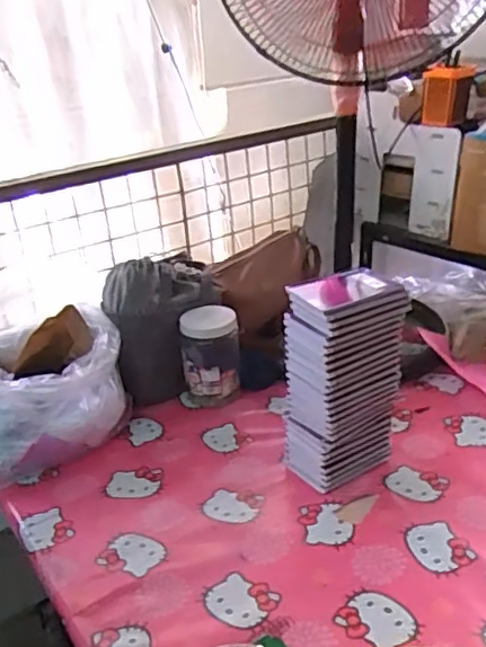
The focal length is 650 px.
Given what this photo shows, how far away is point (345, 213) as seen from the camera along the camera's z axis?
4.707 ft

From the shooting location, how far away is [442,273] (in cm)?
177.2

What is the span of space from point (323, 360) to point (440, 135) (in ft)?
2.129

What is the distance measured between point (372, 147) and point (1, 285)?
2.659 feet

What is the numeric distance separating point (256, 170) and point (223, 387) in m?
0.499

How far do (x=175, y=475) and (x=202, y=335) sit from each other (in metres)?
0.240

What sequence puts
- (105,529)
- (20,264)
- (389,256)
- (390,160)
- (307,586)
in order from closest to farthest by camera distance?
1. (307,586)
2. (105,529)
3. (20,264)
4. (390,160)
5. (389,256)

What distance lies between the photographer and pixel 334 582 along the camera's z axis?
2.506 ft

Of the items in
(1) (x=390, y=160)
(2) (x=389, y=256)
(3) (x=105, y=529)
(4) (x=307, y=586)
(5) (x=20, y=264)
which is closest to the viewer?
(4) (x=307, y=586)

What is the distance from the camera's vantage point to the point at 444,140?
1.259m

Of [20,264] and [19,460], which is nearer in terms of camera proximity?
[19,460]

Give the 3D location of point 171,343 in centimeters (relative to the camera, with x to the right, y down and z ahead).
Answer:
(-12.3, 3.5, 110.9)

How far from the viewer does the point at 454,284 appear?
1773mm

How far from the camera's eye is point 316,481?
35.61 inches

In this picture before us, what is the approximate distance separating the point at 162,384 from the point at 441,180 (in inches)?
26.55

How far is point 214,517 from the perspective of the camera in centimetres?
87.8

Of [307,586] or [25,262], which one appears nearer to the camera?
[307,586]

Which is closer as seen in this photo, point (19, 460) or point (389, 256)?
point (19, 460)

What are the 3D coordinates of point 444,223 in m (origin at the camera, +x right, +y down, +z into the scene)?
(0.398, -0.196, 1.315)

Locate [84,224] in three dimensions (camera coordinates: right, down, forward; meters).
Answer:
(-0.286, -0.176, 1.159)

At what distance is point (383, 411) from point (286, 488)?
17.6 cm

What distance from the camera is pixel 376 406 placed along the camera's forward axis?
90.7 centimetres

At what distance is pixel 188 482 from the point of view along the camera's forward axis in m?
0.953
